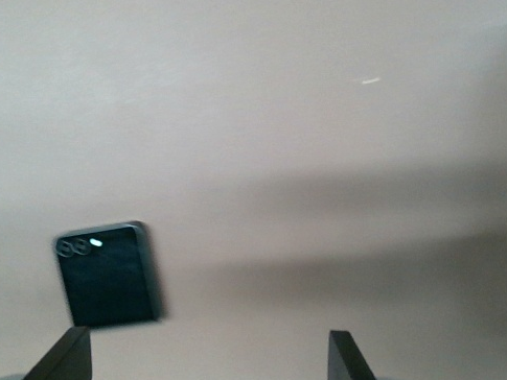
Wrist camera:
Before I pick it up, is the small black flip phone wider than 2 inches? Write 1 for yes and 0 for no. 1
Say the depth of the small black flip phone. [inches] 13 inches.
